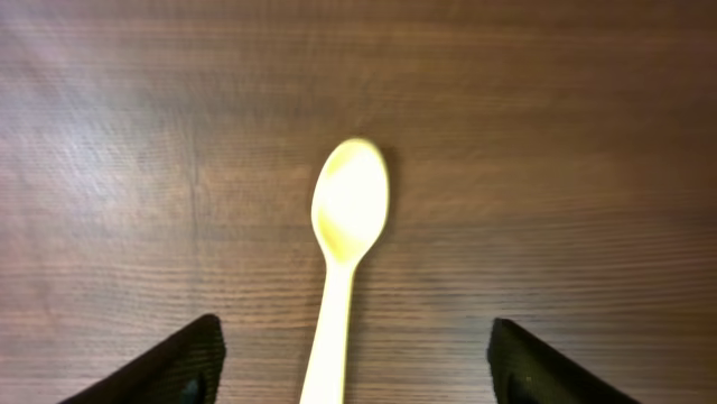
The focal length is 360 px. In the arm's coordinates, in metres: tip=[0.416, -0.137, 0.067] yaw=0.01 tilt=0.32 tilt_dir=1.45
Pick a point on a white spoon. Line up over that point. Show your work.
White spoon: pixel (350, 205)
Where the gripper would land: (348, 260)
Offset right in the picture ≈ 0.001 m
Offset up in the picture ≈ 0.024 m
Picture right, in the arm's axes = (cos(yaw), sin(yaw)) = (cos(0.01), sin(0.01)) = (1.000, 0.010)
Picture up, in the arm's axes = (-sin(yaw), cos(yaw)) = (-0.010, 1.000)
Move = offset right · picture right + offset up · picture up = 0.001 · (1.000, 0.010) + 0.024 · (-0.010, 1.000) = (0.001, 0.024) m
Target = tip + move = (0.416, -0.137) + (0.001, 0.024) = (0.417, -0.113) m
Distance to move = √(0.001² + 0.024²) = 0.024 m
Already lined up (within 0.02 m)? 0.024 ≥ 0.02, so no
